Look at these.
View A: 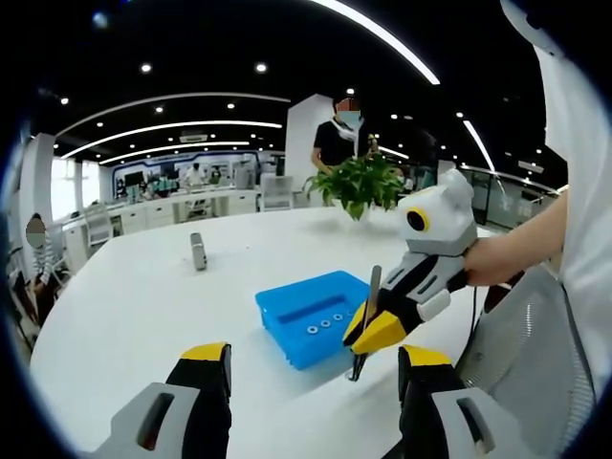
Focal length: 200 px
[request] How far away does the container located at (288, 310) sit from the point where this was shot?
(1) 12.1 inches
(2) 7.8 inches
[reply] (1)
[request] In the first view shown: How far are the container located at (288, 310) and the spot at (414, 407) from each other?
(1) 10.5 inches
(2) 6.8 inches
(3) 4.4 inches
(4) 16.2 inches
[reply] (1)
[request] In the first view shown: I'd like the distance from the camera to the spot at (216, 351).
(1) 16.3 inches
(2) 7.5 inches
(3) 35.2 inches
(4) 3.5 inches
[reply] (4)
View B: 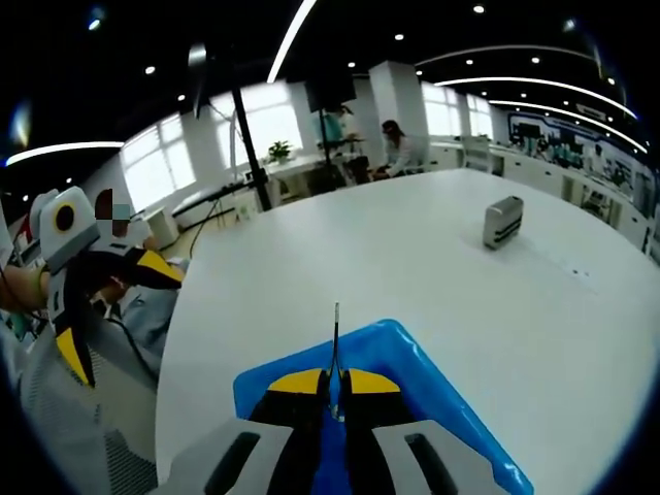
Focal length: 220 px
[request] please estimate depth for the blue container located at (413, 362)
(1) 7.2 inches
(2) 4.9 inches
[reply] (2)
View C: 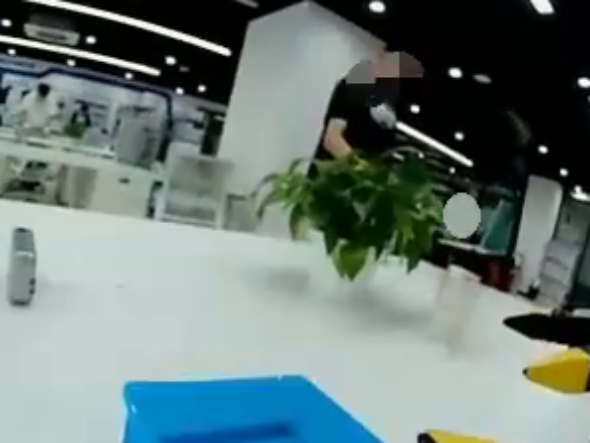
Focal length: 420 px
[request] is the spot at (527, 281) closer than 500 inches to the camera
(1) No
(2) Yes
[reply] (2)
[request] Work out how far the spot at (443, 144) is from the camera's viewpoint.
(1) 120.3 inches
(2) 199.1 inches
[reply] (2)
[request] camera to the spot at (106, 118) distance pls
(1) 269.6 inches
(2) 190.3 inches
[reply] (2)
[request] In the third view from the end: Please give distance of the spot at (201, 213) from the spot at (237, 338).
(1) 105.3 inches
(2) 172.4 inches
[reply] (2)
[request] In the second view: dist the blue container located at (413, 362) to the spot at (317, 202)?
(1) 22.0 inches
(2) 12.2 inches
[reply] (1)
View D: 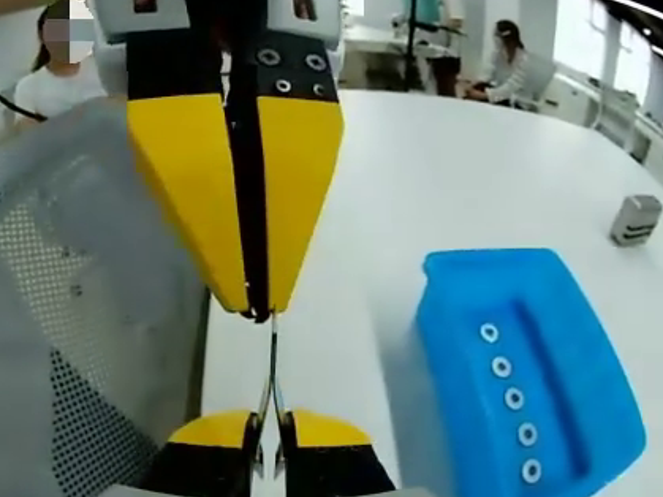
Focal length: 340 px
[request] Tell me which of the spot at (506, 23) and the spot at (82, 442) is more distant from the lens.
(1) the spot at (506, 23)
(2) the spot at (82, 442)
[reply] (1)
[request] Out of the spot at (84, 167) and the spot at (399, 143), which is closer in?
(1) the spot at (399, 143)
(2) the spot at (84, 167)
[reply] (2)
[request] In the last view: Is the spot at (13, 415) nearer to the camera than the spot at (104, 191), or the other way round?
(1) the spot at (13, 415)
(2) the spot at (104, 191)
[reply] (1)
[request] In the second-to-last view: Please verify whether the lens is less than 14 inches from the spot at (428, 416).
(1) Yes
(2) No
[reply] (2)
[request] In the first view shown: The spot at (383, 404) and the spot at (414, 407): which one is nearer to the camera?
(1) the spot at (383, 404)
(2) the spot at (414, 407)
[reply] (2)
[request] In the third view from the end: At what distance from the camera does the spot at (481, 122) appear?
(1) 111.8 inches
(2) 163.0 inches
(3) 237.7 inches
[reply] (2)
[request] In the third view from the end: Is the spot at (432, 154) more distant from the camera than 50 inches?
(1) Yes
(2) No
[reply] (1)
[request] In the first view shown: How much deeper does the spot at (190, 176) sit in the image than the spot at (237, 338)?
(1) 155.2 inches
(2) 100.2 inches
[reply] (1)
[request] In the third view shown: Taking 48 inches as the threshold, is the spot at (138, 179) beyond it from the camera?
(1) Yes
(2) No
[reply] (1)
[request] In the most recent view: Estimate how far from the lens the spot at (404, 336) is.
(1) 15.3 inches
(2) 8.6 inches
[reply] (2)
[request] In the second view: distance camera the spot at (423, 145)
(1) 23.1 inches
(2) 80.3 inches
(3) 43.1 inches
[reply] (2)
